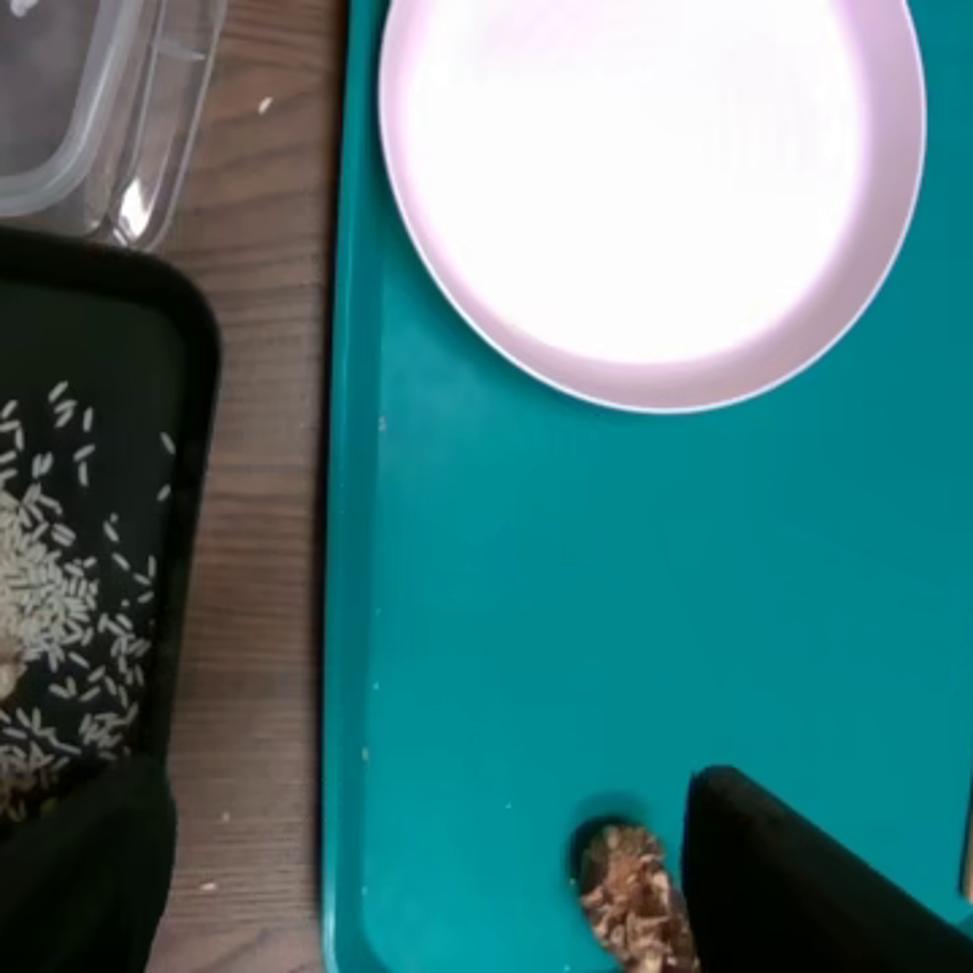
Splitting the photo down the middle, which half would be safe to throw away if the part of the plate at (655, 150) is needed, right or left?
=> Left
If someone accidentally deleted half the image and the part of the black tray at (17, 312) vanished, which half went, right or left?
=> Left
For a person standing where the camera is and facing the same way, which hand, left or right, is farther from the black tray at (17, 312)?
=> Right
